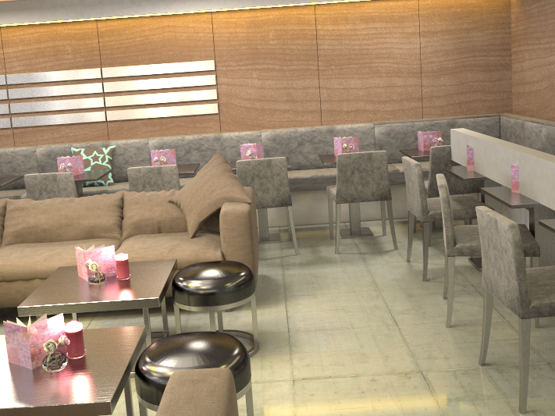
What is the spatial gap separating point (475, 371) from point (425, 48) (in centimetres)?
398

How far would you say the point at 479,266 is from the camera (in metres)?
4.65

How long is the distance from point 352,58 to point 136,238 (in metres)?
3.04

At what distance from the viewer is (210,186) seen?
4302 millimetres

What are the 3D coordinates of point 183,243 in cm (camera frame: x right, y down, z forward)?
(-57, 22, 420)

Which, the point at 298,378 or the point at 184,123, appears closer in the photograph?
the point at 298,378

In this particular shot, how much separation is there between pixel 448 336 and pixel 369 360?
0.50 m

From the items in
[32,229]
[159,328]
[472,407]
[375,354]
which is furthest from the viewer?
[32,229]

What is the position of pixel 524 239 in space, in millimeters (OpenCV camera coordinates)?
(1278, 159, 3601)

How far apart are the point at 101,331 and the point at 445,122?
443cm

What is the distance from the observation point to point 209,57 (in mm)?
6412

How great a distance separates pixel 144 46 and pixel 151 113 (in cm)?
63

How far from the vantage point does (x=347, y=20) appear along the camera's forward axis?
20.9 ft

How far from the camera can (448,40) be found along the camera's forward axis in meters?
6.42

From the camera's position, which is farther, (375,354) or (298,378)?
(375,354)

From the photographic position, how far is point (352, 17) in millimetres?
6361

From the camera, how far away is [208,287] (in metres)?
3.34

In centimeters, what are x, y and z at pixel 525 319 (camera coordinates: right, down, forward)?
(97, 44, 275)

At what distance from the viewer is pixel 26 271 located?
4.04m

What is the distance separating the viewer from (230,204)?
13.6 feet

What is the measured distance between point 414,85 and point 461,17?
29.7 inches

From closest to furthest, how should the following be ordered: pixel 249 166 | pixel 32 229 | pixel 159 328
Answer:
1. pixel 159 328
2. pixel 32 229
3. pixel 249 166

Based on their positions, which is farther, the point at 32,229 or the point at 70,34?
the point at 70,34
